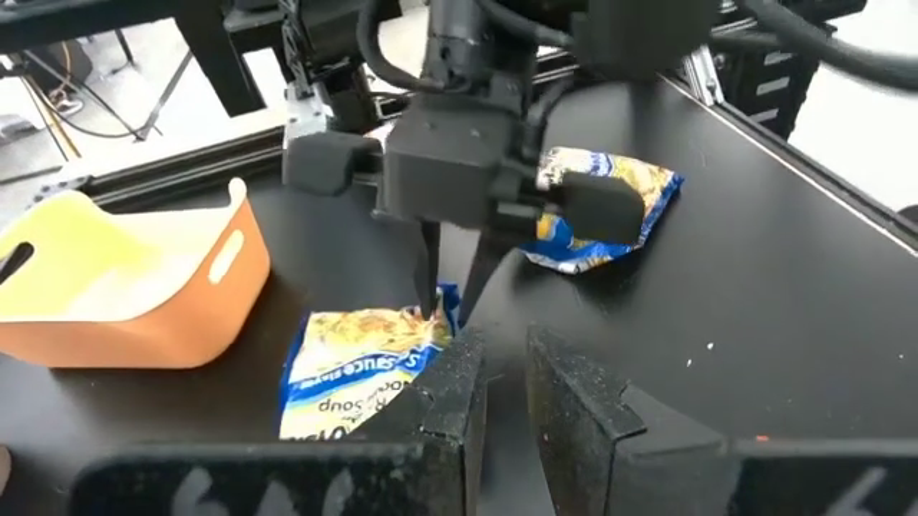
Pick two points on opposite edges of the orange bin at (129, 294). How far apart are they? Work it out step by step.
Physical size ≈ 20.3 cm
Opposite edges: (13, 273), (267, 273)
Size in the image = 267 − 13 = 254 px
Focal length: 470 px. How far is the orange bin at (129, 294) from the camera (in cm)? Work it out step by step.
Distance from the camera = focal length × physical size / size in the image = 470 × 20.3 / 254 = 37.6 cm
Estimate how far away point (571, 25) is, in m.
0.173
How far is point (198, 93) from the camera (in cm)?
286.1
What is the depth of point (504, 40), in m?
0.216
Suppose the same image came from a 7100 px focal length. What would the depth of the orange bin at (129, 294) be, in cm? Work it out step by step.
Distance from the camera = focal length × physical size / size in the image = 7100 × 20.3 / 254 = 567.4 cm
